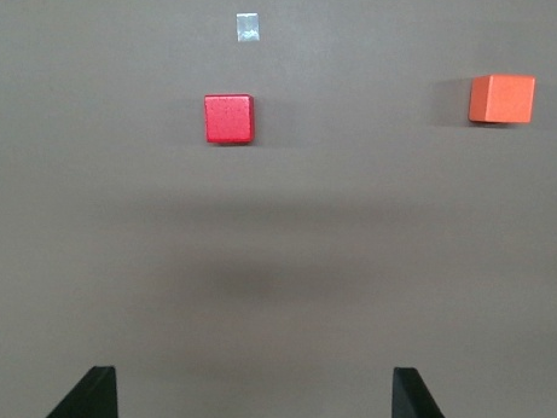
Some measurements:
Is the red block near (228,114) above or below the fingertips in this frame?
In the frame, the red block near (228,114) is above the fingertips.
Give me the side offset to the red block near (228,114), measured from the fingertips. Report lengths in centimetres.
Roughly 5.0 cm to the left for the red block near (228,114).
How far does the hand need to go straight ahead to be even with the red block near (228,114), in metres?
That'd be 0.342 m.
